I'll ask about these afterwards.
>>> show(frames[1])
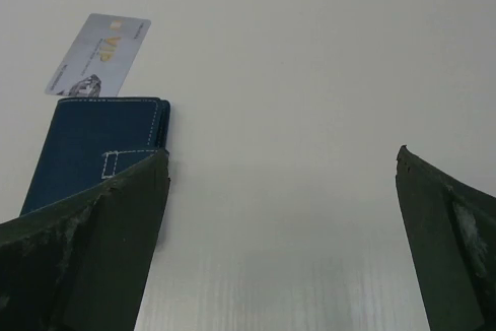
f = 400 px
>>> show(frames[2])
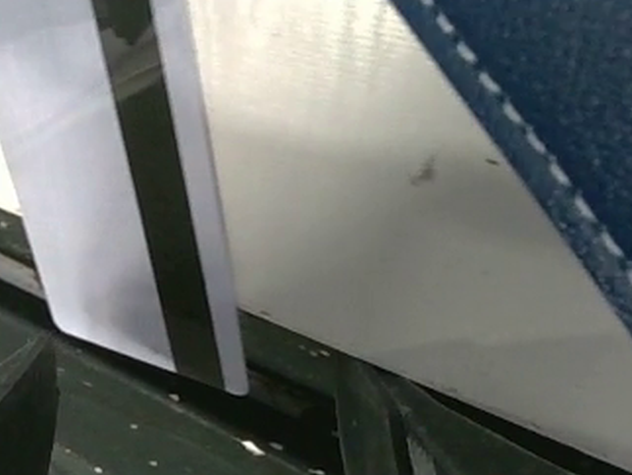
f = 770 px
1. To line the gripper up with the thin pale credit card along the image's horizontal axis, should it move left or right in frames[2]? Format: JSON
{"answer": "left"}
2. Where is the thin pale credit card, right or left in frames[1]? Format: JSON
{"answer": "left"}
